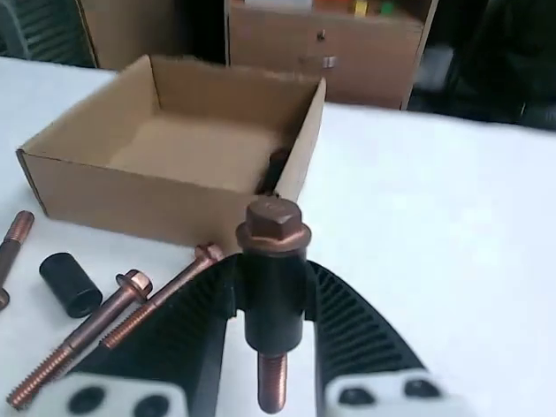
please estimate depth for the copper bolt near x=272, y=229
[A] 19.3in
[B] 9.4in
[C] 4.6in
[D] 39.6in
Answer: [C]
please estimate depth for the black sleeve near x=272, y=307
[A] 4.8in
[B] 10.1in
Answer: [A]
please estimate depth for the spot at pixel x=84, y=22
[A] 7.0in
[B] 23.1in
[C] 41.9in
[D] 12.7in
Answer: [C]
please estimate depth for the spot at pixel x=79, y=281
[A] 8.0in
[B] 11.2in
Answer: [A]
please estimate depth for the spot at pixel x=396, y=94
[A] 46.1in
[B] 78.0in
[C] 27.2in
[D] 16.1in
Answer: [A]
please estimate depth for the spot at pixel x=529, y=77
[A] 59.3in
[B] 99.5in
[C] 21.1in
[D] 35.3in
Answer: [A]
